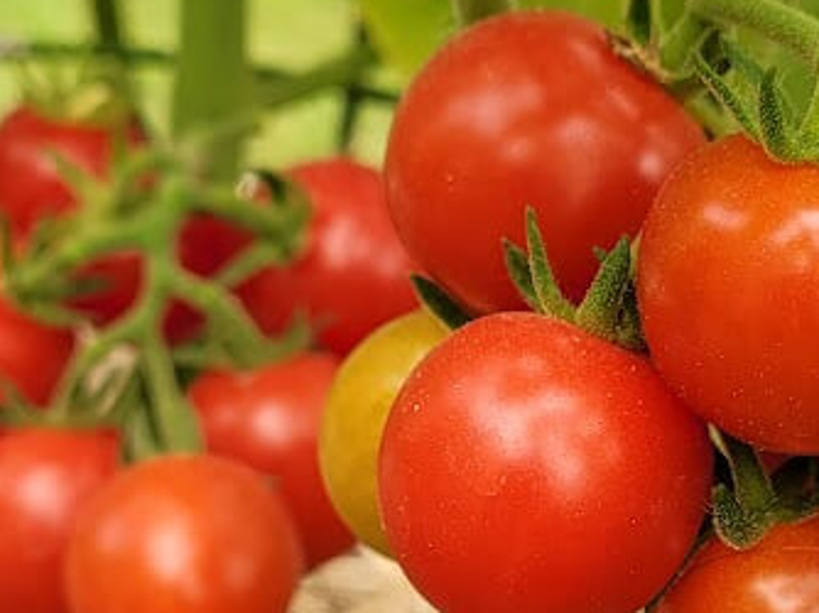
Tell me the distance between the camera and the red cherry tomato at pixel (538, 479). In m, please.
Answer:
approx. 0.286 m
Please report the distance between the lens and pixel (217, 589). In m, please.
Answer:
approx. 0.391 m
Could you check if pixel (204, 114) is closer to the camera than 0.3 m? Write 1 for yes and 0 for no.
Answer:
0
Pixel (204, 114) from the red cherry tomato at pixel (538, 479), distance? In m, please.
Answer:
approx. 0.181 m
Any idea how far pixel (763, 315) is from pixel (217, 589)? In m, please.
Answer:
approx. 0.130 m
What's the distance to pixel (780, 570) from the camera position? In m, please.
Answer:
approx. 0.299 m
